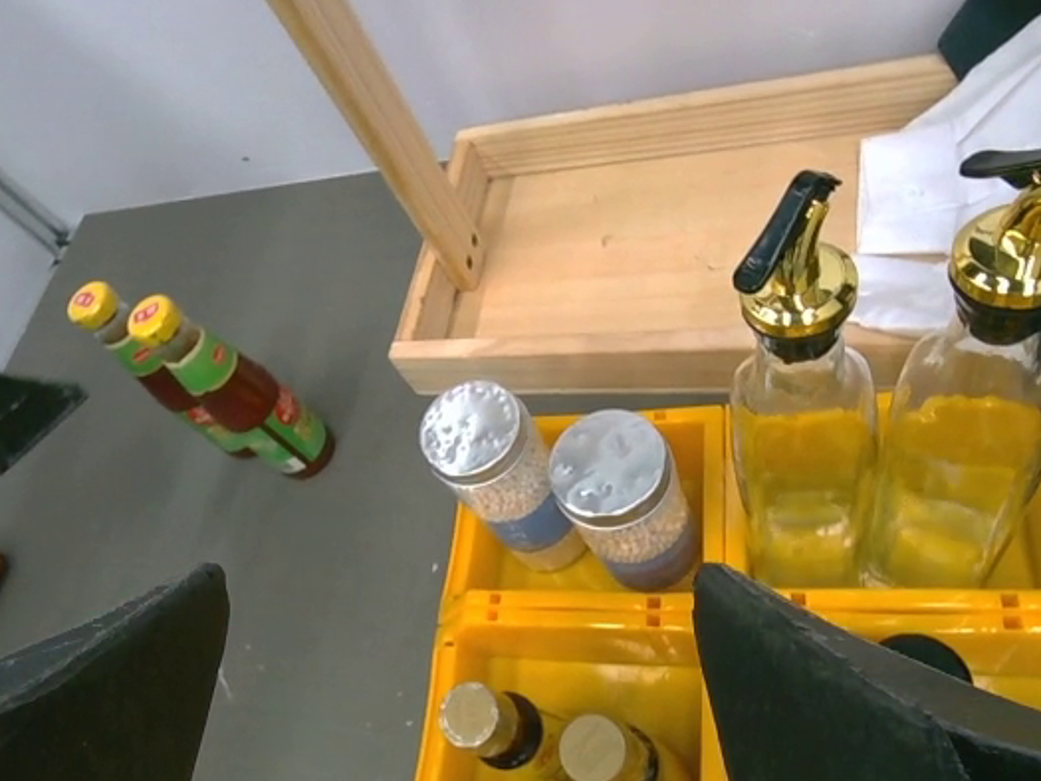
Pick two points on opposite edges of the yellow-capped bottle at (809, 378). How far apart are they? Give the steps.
Real span ≈ 4.8 cm
Endpoints: (734, 378), (871, 378)
Span in the image = 871 - 734 = 137 px
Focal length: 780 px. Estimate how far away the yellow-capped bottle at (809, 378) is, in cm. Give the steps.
Depth = focal length * real span / span in the image = 780 * 4.8 / 137 = 27.3 cm
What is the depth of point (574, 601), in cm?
41.8
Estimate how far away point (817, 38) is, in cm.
56.0
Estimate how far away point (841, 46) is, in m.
0.562
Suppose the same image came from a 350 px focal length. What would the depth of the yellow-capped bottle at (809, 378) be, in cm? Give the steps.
Depth = focal length * real span / span in the image = 350 * 4.8 / 137 = 12.3 cm
